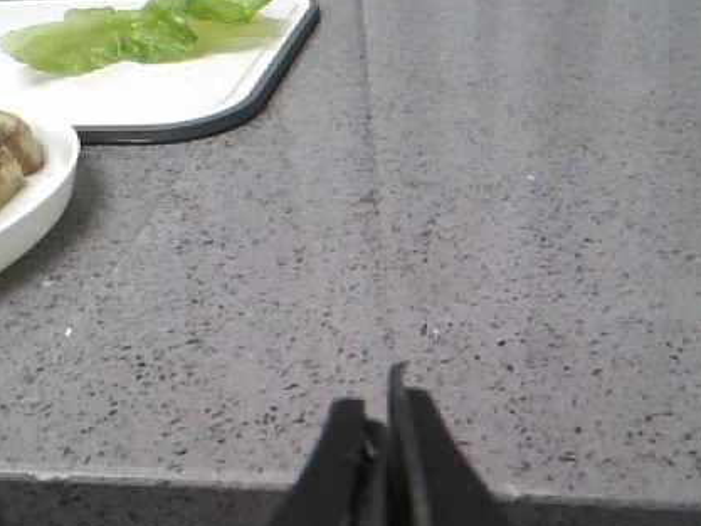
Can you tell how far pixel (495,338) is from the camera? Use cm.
About 24.3 cm.
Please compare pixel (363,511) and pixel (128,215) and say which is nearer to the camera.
Pixel (363,511).
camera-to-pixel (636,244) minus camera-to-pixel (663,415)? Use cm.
About 6.9 cm.
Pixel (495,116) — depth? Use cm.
About 38.5 cm.
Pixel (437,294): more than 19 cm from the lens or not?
Yes.
